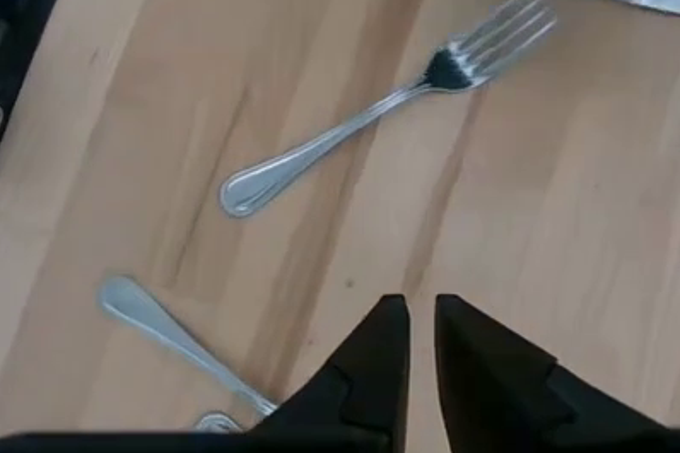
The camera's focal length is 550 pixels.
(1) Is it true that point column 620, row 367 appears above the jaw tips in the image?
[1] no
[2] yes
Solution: [1] no
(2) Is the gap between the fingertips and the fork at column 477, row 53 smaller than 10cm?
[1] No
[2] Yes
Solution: [1] No
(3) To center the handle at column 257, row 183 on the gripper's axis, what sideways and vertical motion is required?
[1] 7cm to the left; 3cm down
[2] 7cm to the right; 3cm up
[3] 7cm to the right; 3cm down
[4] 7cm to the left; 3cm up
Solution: [1] 7cm to the left; 3cm down
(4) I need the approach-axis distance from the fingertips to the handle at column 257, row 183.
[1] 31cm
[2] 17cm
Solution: [2] 17cm
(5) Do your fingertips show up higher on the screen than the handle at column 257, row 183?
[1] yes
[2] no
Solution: [2] no
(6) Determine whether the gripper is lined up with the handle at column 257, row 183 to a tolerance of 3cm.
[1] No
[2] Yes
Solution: [1] No
